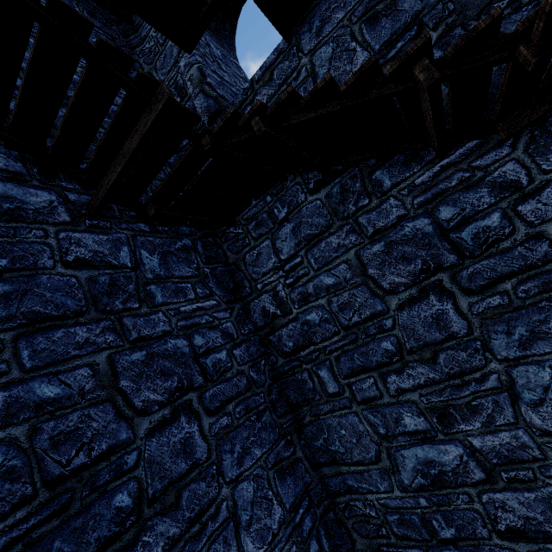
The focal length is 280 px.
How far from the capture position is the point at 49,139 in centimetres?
397

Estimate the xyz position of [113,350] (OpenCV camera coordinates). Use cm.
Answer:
(-191, 88, 324)

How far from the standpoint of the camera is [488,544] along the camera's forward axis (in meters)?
3.41

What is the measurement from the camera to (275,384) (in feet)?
15.8

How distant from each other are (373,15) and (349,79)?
2.48m

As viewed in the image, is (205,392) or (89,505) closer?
(89,505)

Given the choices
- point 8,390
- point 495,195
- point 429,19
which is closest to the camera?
point 8,390

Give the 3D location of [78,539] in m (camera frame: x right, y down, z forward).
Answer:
(-1.67, 2.22, 2.33)

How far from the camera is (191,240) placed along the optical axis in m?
5.15

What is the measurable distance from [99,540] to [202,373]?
1854mm

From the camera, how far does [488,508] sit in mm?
3391

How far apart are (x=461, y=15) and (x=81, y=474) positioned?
20.8ft

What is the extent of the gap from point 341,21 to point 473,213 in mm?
3348

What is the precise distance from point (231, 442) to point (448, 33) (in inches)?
231

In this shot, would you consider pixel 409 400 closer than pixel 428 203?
No

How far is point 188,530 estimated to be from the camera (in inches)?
115

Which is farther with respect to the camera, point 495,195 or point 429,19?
point 429,19

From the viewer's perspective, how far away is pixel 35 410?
2.52m

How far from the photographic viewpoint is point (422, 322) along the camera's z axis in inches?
144

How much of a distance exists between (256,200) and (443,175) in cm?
292

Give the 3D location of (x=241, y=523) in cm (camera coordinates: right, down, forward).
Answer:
(-42, 301, 336)

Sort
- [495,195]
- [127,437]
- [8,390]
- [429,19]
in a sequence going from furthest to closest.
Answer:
[429,19] > [495,195] > [127,437] > [8,390]

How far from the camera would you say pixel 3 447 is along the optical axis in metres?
2.27
